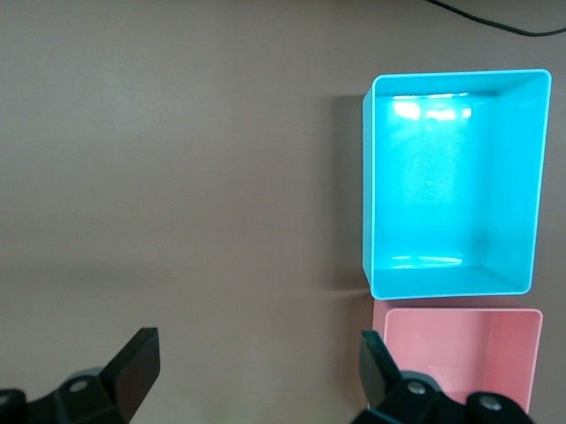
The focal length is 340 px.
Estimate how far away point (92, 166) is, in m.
0.569
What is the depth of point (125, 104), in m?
0.551
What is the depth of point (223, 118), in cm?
55.5
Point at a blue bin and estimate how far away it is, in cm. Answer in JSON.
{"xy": [455, 140], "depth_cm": 56.1}
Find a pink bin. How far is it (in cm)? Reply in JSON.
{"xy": [474, 344], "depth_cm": 62.5}
